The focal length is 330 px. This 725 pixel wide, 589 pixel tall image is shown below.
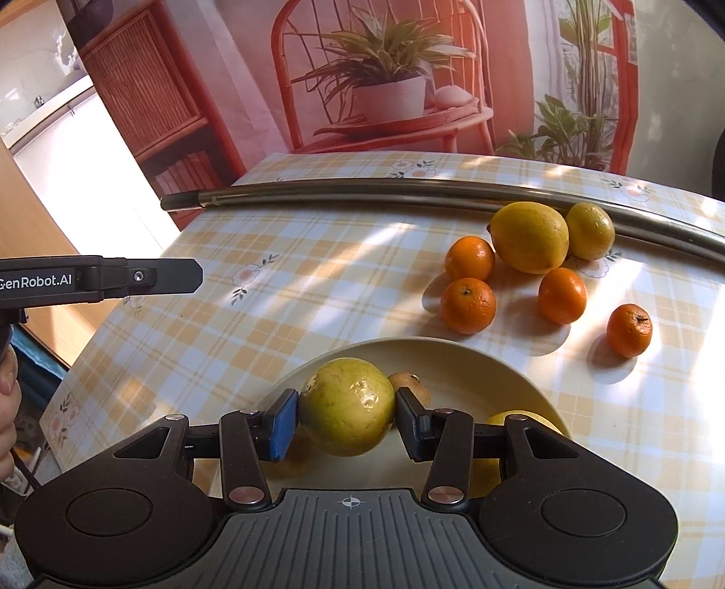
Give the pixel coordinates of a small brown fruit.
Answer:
[410,384]

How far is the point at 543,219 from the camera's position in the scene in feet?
0.674

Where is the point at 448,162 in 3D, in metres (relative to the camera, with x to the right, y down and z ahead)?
(0.129, -0.197, 0.388)

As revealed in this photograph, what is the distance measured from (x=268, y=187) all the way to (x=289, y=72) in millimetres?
289

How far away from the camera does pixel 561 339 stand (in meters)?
0.197

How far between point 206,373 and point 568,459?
263mm

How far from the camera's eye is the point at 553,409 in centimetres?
14.6

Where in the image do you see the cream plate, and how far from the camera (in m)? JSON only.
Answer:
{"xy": [475, 362], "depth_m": 0.179}

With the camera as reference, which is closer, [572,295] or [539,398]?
[539,398]

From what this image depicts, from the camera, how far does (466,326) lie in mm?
209

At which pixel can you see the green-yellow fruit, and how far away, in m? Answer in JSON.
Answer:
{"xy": [346, 418], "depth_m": 0.115}

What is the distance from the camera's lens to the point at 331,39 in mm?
448

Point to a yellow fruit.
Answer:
(541, 421)

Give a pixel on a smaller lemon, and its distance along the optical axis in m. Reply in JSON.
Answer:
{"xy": [588, 229], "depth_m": 0.206}

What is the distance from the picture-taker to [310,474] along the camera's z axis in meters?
0.184

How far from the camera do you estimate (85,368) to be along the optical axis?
32.0 centimetres

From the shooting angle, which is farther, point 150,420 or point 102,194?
point 102,194

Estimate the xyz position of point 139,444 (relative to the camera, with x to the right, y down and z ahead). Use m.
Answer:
(-0.051, 0.031, 0.067)

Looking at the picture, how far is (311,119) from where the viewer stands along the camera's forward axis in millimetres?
571

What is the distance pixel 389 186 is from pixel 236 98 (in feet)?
1.346

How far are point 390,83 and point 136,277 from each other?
0.593 m

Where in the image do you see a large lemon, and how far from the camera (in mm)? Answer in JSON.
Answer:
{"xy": [529, 238], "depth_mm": 210}
